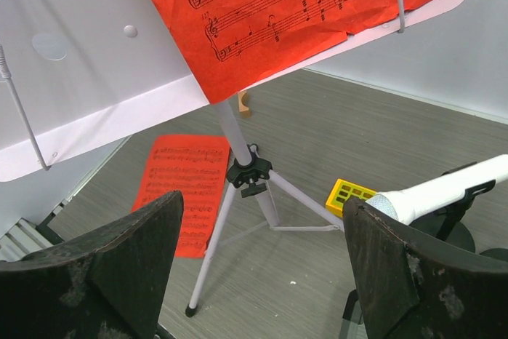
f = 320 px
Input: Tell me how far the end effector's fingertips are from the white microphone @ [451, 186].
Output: about 30.9 centimeters
